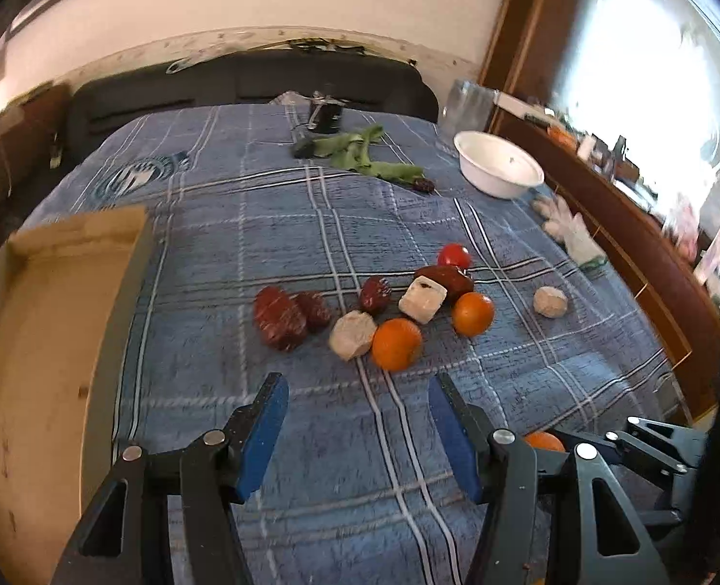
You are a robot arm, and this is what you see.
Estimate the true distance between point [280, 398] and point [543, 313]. Somewhere around 242 millimeters.
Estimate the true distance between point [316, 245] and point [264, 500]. Somewhere around 192 millimeters.
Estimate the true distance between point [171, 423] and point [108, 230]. Somewhere around 176 millimeters.
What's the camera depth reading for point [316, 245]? It's roughly 244 millimeters from the lens.
